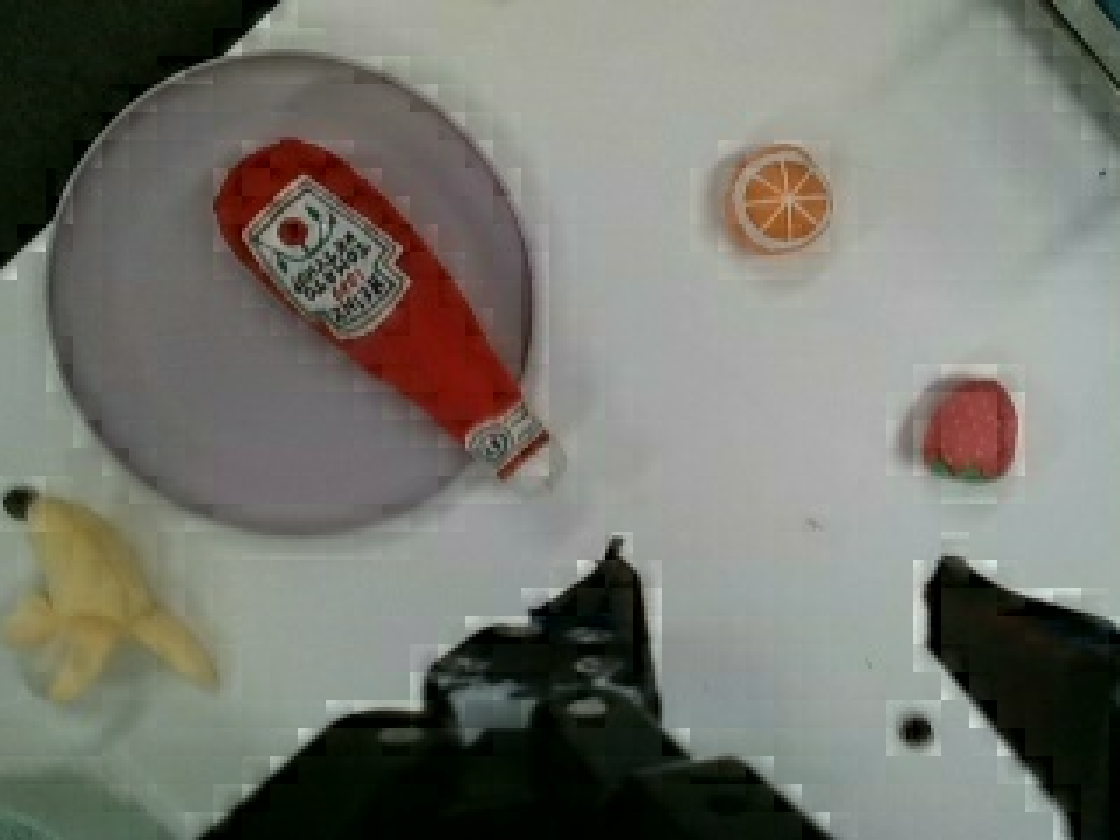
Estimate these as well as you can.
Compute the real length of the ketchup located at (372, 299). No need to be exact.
20 centimeters.
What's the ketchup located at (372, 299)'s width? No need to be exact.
6 centimeters.
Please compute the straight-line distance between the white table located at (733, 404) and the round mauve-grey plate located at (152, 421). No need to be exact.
29 centimeters.
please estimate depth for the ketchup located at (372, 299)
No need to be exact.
50 centimeters.
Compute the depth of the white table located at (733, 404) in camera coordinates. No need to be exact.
56 centimeters.
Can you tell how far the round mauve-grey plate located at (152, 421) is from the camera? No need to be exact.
54 centimeters.
